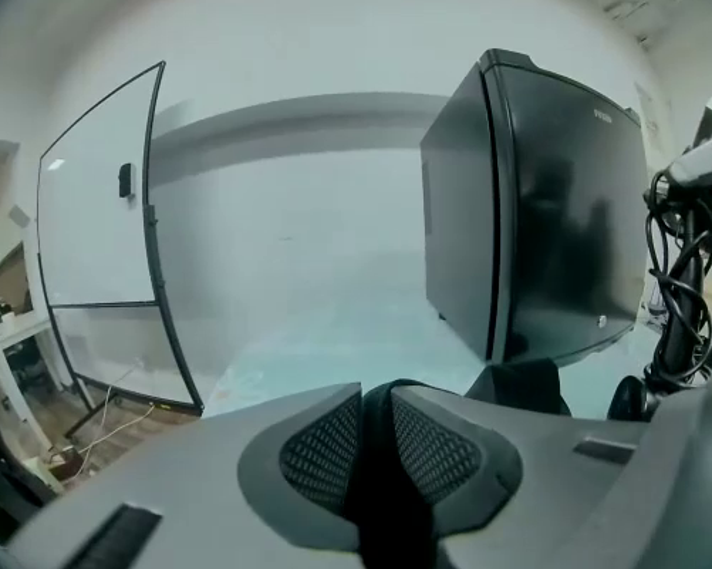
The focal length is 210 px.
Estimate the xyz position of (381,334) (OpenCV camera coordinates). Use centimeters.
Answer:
(5.8, 11.7, 48.5)

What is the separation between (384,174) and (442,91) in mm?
383

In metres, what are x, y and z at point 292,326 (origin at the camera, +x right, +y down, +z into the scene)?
(-0.175, 0.114, 0.573)

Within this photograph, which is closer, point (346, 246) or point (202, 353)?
point (346, 246)

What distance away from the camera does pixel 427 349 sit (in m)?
0.406

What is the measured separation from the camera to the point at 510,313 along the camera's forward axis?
0.244 m

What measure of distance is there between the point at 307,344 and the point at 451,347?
308 mm

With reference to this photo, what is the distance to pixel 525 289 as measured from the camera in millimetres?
228

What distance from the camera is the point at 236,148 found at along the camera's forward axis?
0.742 m

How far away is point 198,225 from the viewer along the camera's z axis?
2.697 feet

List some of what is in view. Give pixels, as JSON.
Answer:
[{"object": "whiteboard", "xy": [100, 195]}]

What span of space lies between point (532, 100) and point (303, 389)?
53.4 cm

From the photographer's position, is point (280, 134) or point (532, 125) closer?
point (532, 125)

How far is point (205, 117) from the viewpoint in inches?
23.28

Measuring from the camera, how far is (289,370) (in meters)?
0.384

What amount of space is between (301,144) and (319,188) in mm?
195

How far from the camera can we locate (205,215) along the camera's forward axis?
0.812 metres

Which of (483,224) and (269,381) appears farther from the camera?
(269,381)
